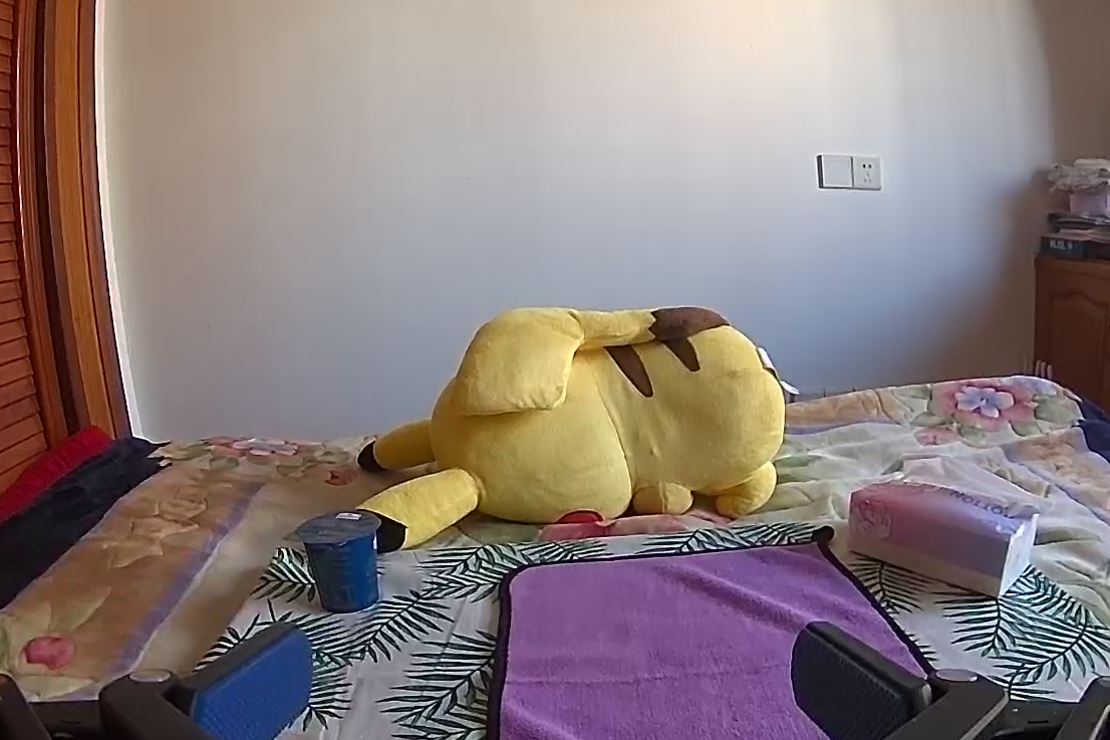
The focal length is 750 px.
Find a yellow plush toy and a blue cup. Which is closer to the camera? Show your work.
Yellow plush toy: at (563, 410), depth: about 72.6 cm
Blue cup: at (340, 541), depth: about 53.3 cm
Comparison: 53.3 < 72.6
Closer: blue cup
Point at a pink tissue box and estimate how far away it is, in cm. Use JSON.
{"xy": [970, 541], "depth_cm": 50.7}
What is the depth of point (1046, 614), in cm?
46.5
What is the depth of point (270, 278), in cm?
166.3
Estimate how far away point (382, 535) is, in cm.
64.9
